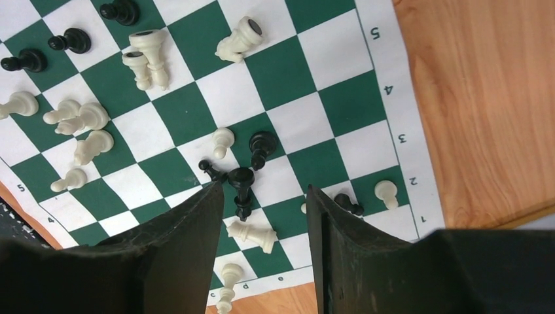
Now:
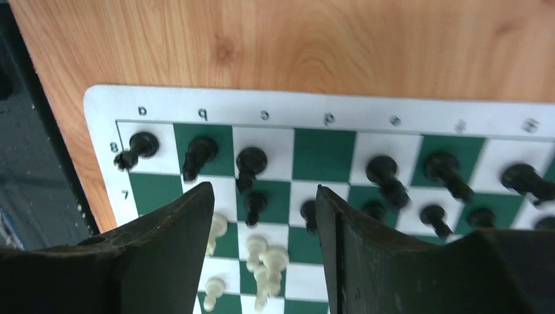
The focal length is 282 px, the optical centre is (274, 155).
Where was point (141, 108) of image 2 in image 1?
out of view
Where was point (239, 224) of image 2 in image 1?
[44, 94]
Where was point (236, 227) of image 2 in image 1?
[46, 100]
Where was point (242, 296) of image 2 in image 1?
[107, 180]
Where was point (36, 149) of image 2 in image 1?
out of view
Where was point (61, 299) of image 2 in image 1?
on the gripper
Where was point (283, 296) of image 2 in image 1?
[138, 163]
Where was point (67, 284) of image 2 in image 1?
on the gripper
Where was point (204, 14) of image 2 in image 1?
out of view
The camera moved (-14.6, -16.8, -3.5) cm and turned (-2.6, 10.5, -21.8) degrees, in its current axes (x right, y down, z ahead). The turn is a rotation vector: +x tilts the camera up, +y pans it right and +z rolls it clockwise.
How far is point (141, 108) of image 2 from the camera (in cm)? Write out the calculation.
In image 1: out of view, so can't triangulate
Depth by eye ~ 16.9 cm
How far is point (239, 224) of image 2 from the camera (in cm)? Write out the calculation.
In image 1: (44, 94)
Lens distortion: small
Without the rotation = (44, 94) rotated by (2.6, -10.5, 21.8) degrees = (-9, -41)
Disparity in y = -41 - 224 = -265 px
Pixels from centre = -41 - 155 = -196 px
Depth = (focal length * move down - pixels from centre * move ahead) / disparity = (282 * (-16.8) - (-196) * (-3.5)) / (-265) = (-4737.6 - 686) / (-265) = -5423.6 / (-265) = 20.5 cm
